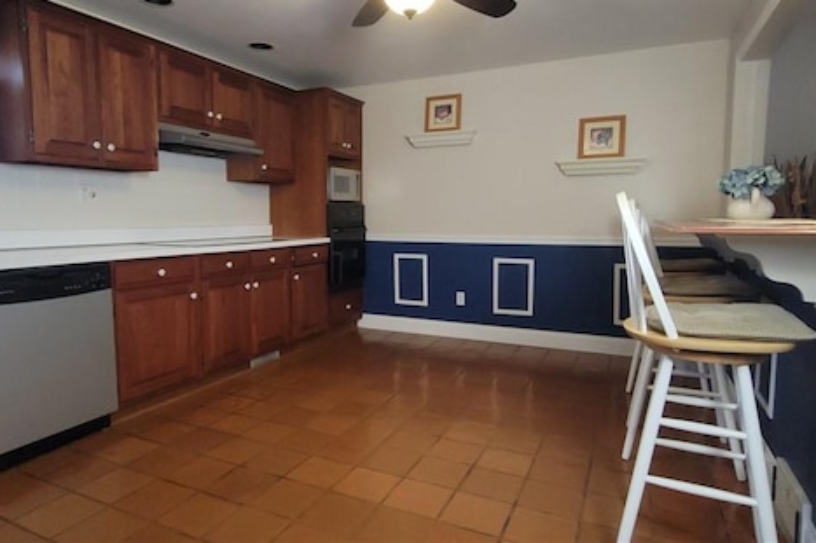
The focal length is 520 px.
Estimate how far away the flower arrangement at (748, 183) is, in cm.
195.7
